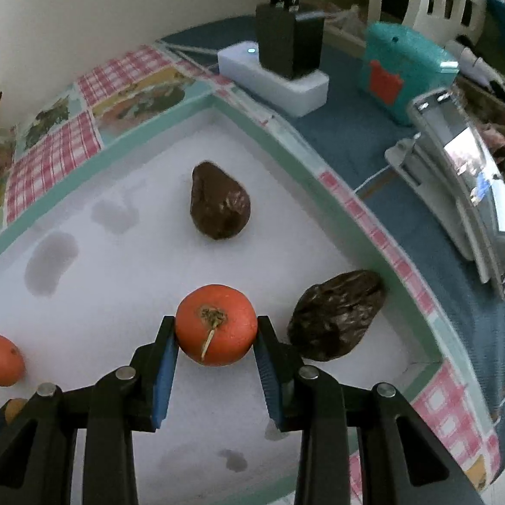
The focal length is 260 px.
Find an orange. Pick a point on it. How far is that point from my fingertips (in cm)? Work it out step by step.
Where the fingertips would meet: pixel (215, 328), depth ~ 12.9 cm
Orange: pixel (218, 314), depth ~ 10.3 cm
Ahead = object depth - fingertip depth = 10.3 - 12.9 = -2.6 cm
Right of the fingertips ~ 0.1 cm
Down from the fingertips ~ -1.3 cm
Straight-line distance = sqrt(ahead**2 + right**2 + down**2) = sqrt((-2.6)**2 + 0.1**2 + (-1.3)**2) = 2.9 cm
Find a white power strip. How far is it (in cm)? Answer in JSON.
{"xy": [299, 97], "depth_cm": 18.2}
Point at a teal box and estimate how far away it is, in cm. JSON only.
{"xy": [397, 80], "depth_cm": 14.9}
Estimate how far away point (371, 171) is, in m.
0.166
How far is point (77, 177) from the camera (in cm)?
17.1
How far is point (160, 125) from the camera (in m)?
0.175
